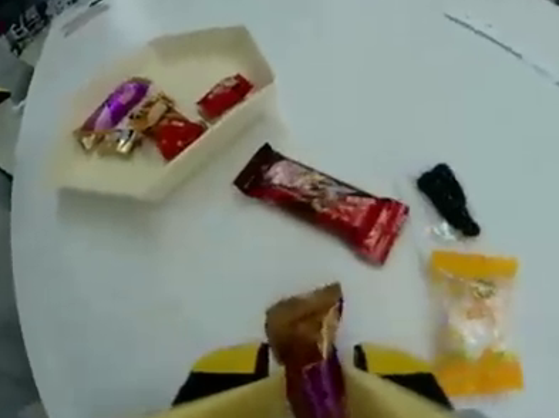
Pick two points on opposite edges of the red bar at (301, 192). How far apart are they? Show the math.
Actual span ≈ 9.6 cm
Edges: (246, 166), (396, 238)
Span in pixels = sqrt((396 - 246)^2 + (238 - 166)^2) = 166 px
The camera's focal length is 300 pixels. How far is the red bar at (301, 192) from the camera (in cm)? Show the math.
Depth = focal length * actual span / span in pixels = 300 * 9.6 / 166 = 17.3 cm
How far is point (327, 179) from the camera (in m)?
0.168
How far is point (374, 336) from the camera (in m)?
0.135
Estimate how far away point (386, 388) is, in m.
0.075
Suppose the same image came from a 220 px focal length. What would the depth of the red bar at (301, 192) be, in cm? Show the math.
Depth = focal length * actual span / span in pixels = 220 * 9.6 / 166 = 12.7 cm
